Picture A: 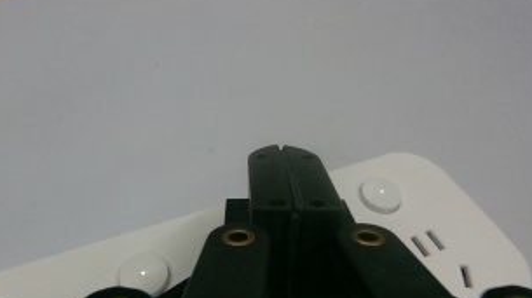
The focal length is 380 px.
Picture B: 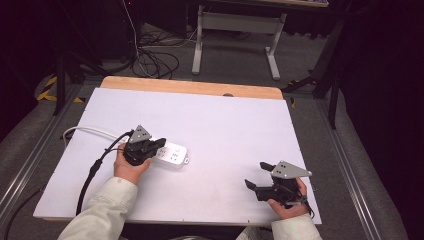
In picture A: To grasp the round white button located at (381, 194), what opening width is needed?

1.5 centimetres.

